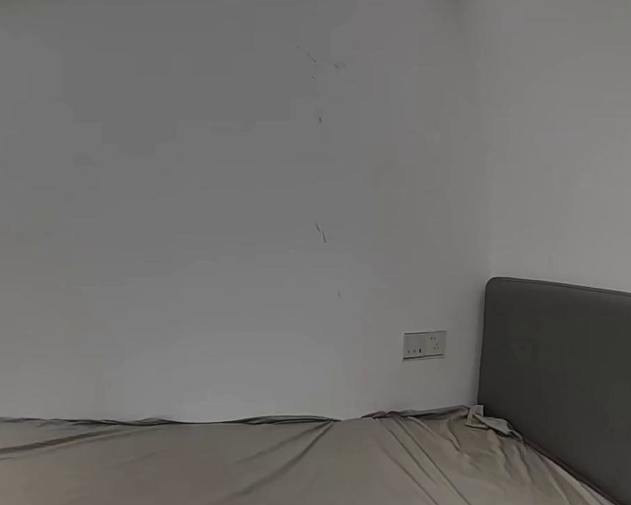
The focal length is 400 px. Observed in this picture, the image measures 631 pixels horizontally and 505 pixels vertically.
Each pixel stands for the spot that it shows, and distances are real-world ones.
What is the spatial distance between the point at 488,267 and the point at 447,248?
0.200 m

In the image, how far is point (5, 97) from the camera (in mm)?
1101

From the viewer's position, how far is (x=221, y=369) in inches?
49.99

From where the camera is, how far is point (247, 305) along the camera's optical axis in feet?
4.239

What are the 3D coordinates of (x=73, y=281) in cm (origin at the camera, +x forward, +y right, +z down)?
(115.9, -80.6, 7.6)

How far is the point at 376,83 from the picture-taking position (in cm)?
140.9

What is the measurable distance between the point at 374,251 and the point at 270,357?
1.682 feet

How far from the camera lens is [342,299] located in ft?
4.481

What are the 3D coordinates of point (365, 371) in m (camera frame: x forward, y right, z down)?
(1.385, 0.188, 0.415)

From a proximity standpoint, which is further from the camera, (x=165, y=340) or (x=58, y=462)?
(x=165, y=340)

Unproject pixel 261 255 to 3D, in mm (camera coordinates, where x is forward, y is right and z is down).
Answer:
(1304, -175, 11)

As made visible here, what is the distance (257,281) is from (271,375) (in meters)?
0.328

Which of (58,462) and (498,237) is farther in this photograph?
(498,237)

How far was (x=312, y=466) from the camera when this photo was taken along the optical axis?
3.279 ft

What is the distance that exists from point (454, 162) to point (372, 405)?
3.118 feet

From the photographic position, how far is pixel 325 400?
53.22 inches

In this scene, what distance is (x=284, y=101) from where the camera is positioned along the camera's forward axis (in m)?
1.331

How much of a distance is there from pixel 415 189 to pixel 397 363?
0.625 m

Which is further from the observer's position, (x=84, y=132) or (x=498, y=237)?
(x=498, y=237)

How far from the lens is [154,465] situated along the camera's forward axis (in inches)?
36.48

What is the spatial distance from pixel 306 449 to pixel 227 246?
2.279 ft
